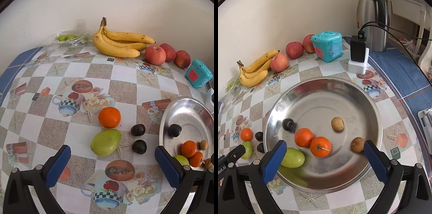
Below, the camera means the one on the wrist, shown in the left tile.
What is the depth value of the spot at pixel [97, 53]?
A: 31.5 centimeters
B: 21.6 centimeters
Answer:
A
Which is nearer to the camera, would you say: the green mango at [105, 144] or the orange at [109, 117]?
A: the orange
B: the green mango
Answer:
B
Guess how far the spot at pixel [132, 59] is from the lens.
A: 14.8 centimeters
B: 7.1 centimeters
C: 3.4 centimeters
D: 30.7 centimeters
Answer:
D
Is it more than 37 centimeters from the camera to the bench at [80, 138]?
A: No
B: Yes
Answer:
A
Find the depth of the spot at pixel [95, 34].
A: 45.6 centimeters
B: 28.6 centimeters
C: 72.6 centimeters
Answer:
B
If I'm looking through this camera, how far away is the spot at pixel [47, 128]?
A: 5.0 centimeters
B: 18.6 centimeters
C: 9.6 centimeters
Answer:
B
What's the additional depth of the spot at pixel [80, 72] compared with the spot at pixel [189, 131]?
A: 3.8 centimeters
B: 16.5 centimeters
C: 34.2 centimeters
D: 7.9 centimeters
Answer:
D
